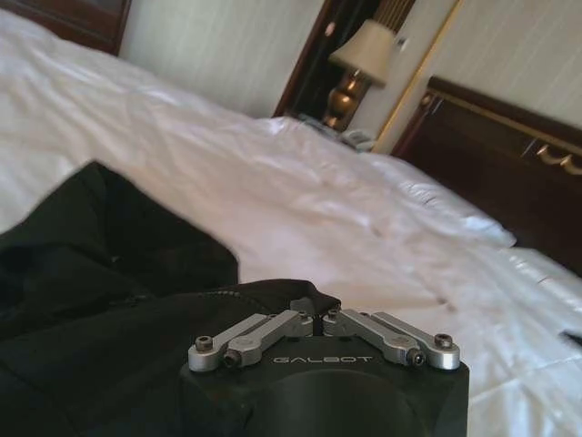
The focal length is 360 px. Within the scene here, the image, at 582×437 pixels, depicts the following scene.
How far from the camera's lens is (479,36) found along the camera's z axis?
202.1 cm

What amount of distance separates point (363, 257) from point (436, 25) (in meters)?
2.161

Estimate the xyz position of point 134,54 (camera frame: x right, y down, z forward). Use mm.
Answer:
(-1334, -1415, 2974)

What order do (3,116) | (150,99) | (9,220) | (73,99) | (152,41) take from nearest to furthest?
(9,220) → (3,116) → (73,99) → (150,99) → (152,41)

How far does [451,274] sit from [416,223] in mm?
246

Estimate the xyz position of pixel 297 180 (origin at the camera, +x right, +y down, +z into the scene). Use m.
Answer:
(0.013, -0.126, 1.060)

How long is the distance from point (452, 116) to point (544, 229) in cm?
80.3

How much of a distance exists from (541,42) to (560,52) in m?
0.118

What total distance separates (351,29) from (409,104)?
1595 mm

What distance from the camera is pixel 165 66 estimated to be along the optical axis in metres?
3.126

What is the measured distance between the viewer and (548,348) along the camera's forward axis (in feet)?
2.301

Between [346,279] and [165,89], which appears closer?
[346,279]

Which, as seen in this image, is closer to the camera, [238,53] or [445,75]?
[445,75]

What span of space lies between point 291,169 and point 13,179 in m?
0.786

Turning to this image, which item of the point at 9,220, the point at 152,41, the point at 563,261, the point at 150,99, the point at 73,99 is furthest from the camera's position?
the point at 152,41

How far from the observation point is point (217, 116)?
1349mm

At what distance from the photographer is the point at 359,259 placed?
75.7 centimetres

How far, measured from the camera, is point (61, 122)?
2.189 ft

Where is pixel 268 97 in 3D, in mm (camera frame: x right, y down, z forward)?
(-256, -1295, 3698)

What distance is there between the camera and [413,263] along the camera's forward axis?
0.870m

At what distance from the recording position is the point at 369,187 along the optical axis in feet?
3.823

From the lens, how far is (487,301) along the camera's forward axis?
2.513ft

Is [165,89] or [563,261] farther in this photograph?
[563,261]
